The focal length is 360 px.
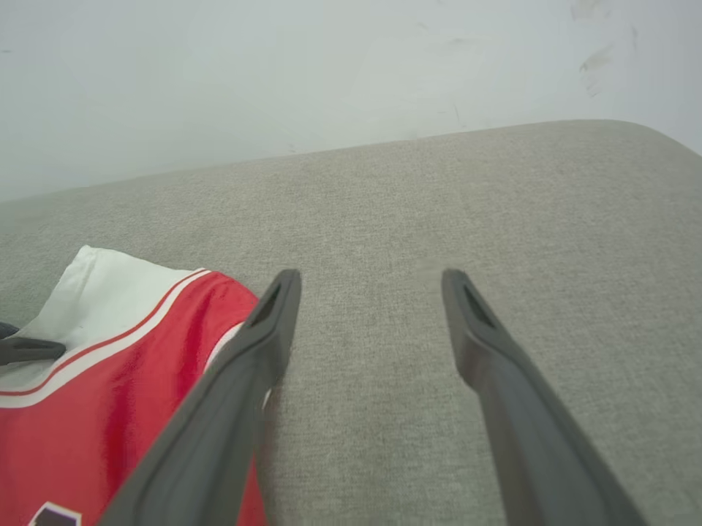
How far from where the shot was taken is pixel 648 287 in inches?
7.94

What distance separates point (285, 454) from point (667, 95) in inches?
28.51

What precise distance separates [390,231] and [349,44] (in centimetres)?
36.5

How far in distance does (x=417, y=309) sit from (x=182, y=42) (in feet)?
1.71

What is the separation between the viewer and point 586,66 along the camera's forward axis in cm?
49.8

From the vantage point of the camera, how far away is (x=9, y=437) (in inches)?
6.88

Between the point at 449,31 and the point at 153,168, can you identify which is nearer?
the point at 449,31

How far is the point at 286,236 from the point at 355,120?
0.35 meters

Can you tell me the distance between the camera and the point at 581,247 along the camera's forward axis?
23.3 centimetres

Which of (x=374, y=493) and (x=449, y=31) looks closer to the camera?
(x=374, y=493)

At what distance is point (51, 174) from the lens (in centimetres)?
63.1

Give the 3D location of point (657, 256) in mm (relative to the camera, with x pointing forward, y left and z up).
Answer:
(218, -199, 4)

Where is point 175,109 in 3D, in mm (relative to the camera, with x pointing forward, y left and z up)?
(558, 273, 239)

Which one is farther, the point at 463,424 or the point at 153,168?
the point at 153,168

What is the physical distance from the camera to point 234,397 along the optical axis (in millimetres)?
69

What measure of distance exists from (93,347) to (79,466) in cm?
8.5

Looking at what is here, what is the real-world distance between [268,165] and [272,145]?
0.19 meters

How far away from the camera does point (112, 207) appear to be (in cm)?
38.2

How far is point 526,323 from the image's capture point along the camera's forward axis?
0.645 ft

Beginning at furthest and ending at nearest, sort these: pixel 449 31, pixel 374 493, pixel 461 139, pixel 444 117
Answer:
pixel 444 117
pixel 449 31
pixel 461 139
pixel 374 493

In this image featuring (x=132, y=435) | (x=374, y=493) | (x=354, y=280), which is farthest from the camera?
(x=354, y=280)

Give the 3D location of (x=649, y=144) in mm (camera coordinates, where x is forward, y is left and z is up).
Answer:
(338, -303, 121)

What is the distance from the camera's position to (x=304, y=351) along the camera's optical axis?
0.20 metres
